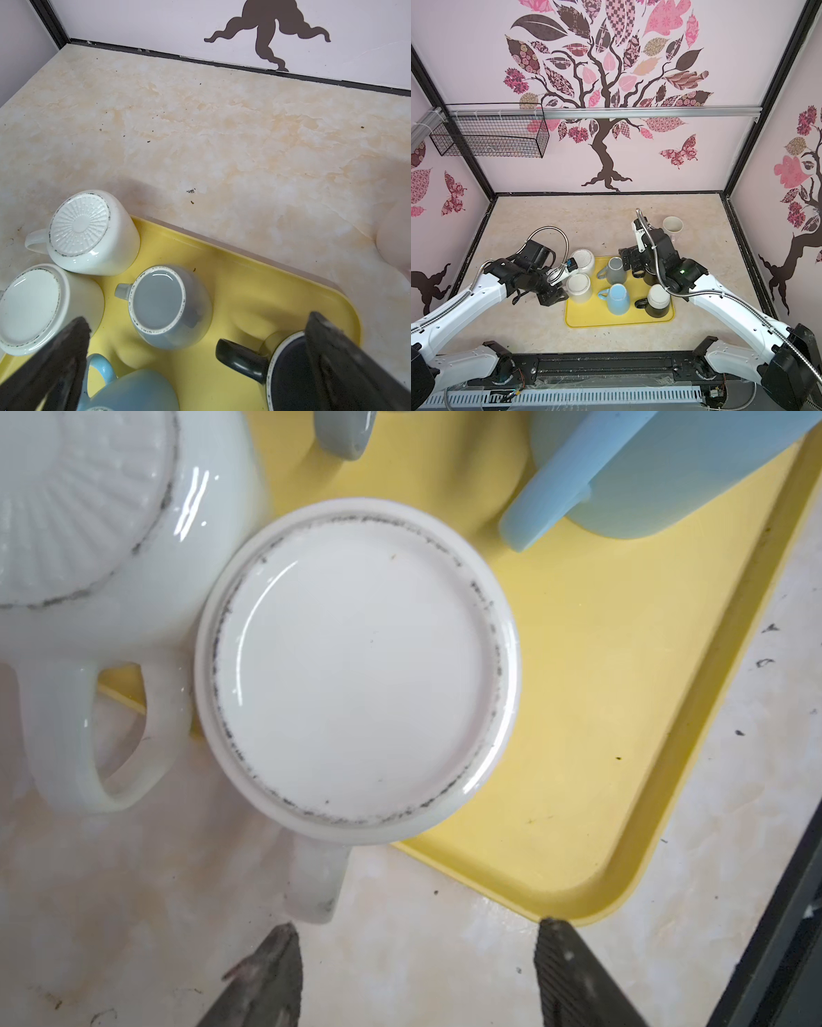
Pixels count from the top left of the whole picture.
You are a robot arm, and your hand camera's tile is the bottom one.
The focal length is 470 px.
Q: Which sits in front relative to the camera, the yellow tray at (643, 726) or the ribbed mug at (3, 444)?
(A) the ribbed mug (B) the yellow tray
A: A
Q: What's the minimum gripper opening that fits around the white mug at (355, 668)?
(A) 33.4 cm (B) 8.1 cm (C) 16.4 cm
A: B
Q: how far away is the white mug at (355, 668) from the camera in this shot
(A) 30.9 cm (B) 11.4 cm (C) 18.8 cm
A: B
